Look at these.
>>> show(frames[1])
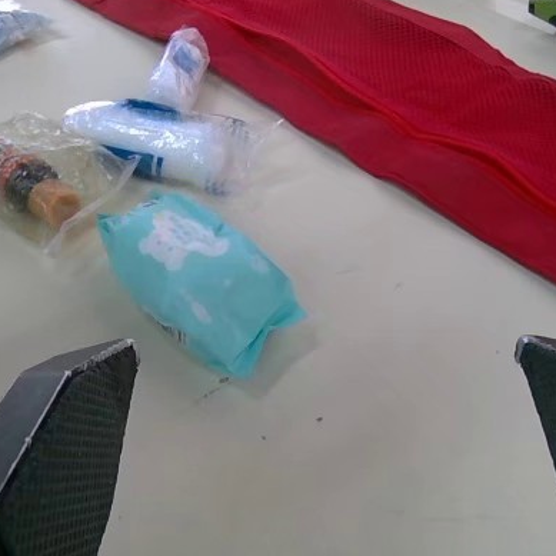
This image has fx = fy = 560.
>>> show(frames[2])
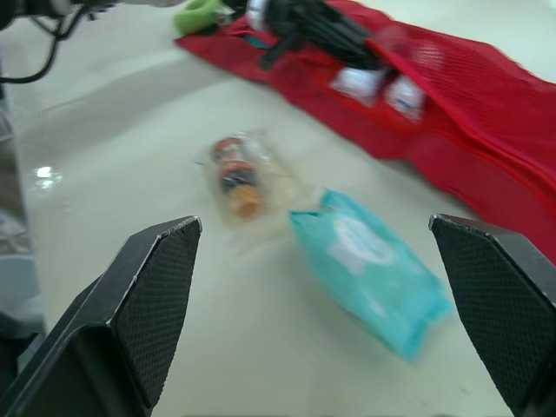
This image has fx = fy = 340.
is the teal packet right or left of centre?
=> right
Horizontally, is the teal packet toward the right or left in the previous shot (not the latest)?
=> left
